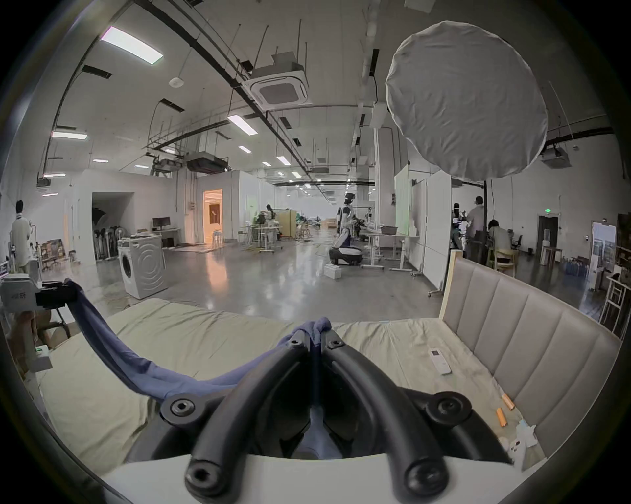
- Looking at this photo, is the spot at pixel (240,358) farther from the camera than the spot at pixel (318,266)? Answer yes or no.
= no
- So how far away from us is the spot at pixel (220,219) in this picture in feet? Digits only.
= 22.7
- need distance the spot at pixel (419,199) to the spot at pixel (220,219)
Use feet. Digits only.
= 22.9
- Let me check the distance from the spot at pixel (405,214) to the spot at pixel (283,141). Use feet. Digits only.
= 14.6
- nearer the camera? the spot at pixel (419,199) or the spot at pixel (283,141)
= spot at pixel (419,199)
